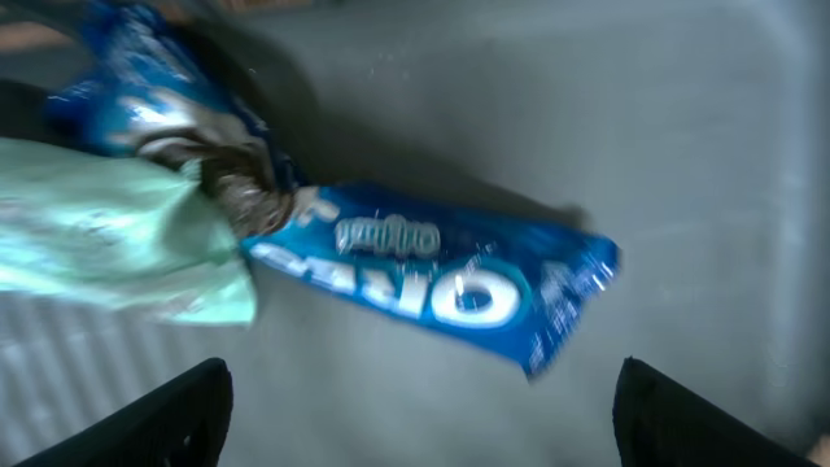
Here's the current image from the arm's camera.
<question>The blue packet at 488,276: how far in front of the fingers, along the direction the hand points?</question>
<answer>approximately 5.2 cm</answer>
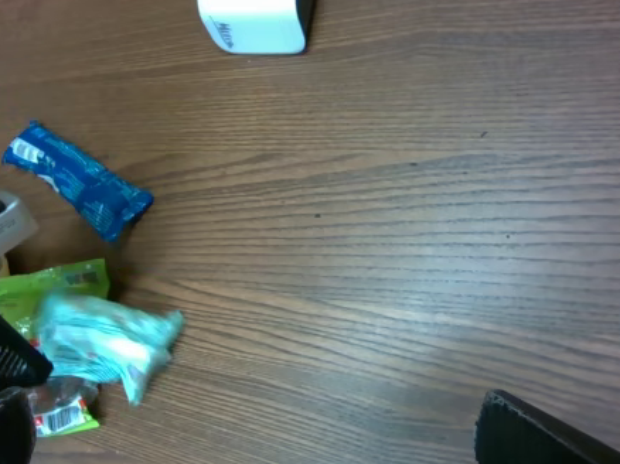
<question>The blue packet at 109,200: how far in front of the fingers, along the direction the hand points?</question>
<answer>approximately 33.5 cm</answer>
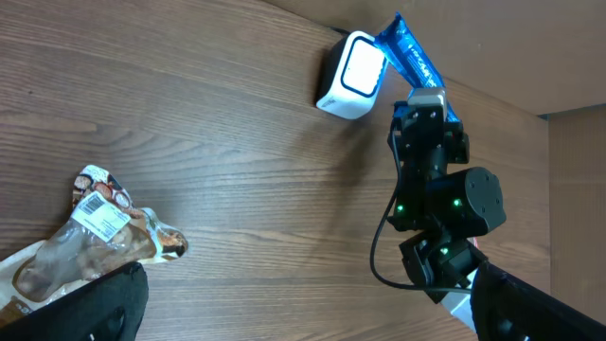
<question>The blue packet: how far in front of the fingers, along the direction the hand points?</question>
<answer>approximately 39.4 cm</answer>
